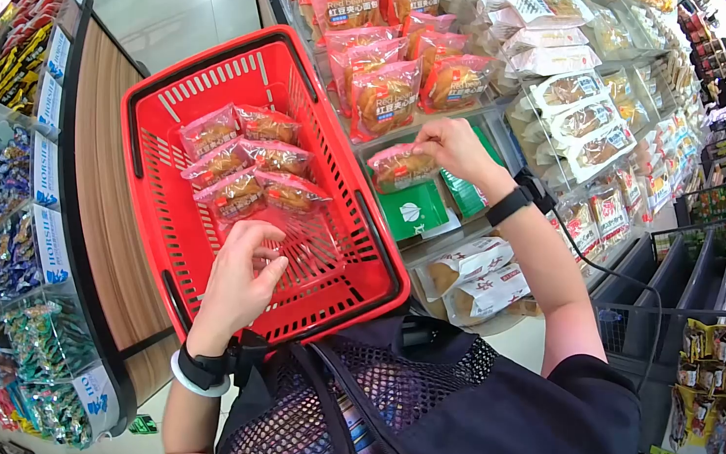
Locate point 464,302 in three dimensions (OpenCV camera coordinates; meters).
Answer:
(0.173, 0.134, 0.490)

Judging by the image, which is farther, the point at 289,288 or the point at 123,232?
the point at 123,232

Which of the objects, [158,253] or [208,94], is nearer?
[158,253]

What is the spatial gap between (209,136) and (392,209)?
380 millimetres

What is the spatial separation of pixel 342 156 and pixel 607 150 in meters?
0.491

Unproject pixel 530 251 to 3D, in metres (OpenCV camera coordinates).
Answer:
(0.196, 0.033, 0.316)

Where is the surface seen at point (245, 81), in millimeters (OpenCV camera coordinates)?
(-216, -259, 471)

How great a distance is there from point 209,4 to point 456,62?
1.699 m

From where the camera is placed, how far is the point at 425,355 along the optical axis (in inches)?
12.85

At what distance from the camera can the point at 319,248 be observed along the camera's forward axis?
0.629 meters

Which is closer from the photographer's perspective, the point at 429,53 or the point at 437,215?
the point at 429,53

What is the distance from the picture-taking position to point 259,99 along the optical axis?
0.535 meters

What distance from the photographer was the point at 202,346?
240mm

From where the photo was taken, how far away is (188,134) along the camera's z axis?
1.606ft

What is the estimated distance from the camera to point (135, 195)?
0.340 metres

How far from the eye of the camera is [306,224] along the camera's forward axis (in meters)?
0.622

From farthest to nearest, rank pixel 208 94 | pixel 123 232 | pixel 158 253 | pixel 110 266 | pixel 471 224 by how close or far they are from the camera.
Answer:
pixel 123 232, pixel 110 266, pixel 471 224, pixel 208 94, pixel 158 253

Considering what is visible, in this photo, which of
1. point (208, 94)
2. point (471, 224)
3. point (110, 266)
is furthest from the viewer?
point (110, 266)

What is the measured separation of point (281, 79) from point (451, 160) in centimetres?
36.8

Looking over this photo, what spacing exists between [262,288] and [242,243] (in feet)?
0.157

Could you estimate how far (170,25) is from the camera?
3.904ft

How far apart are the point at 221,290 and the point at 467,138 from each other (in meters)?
0.332

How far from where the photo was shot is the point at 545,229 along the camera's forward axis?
0.305 meters
